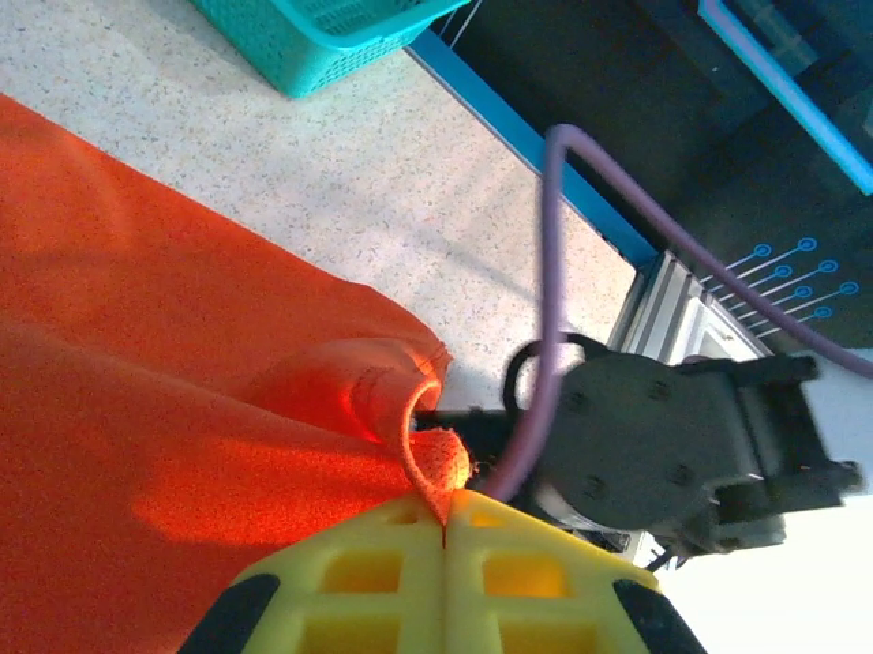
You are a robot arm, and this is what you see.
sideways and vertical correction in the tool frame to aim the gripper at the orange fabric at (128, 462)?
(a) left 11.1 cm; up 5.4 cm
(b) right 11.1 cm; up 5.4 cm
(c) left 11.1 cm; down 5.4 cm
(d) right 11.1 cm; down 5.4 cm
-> c
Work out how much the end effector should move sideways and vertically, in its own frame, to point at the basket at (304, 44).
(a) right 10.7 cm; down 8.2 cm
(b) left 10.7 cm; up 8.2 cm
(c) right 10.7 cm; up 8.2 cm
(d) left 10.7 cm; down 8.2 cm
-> b
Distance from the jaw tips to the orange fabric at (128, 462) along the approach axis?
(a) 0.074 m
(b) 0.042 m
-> a
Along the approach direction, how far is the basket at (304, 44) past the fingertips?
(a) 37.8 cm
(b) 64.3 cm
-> a
